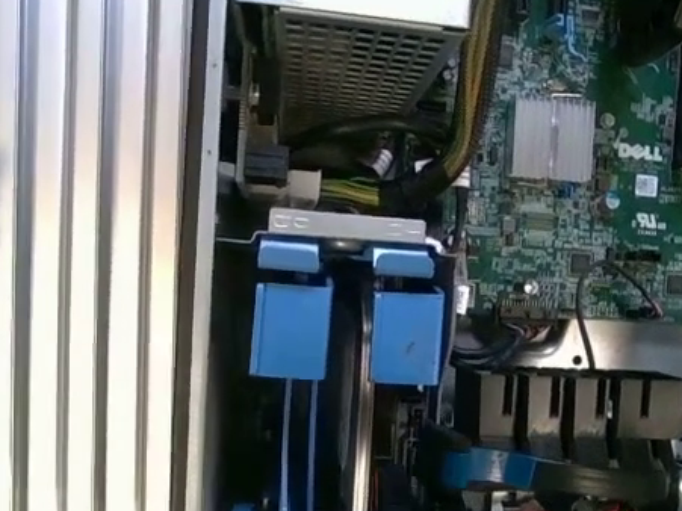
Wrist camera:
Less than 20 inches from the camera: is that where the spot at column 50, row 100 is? yes
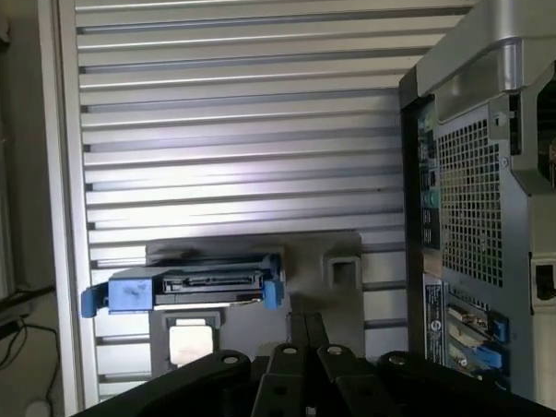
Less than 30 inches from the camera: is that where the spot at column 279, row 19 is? yes
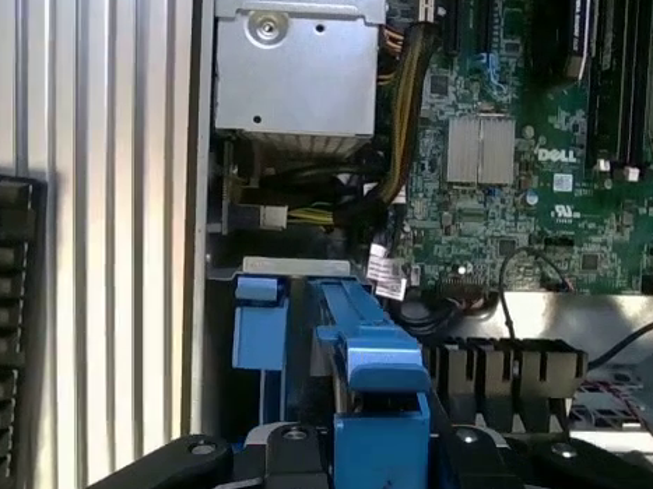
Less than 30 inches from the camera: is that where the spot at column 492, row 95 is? yes
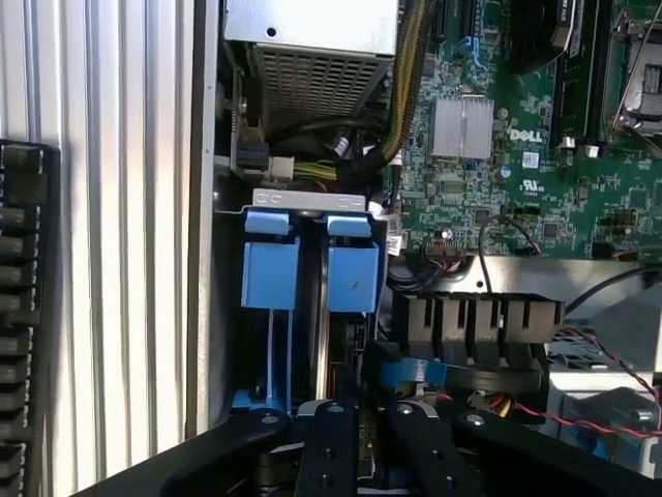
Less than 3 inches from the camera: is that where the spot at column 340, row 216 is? no
